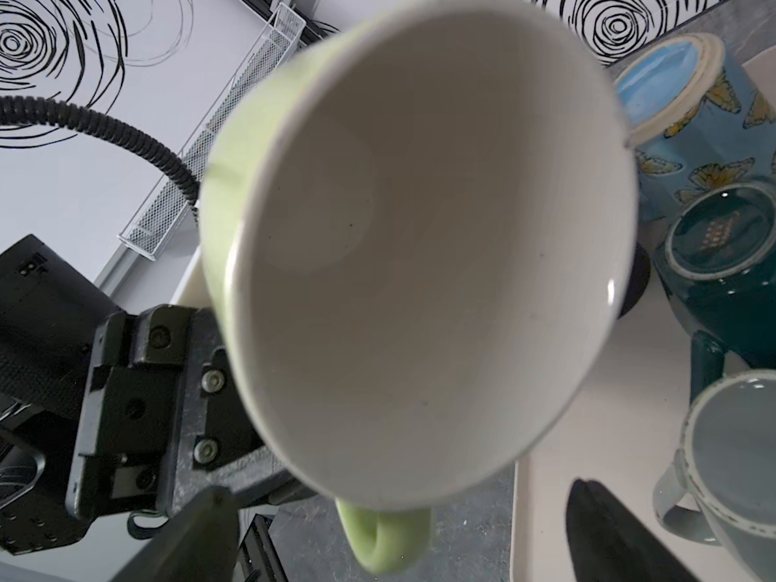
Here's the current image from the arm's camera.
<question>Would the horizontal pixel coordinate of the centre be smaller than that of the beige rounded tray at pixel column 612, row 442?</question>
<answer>yes</answer>
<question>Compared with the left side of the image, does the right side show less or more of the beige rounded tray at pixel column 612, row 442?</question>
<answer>more</answer>
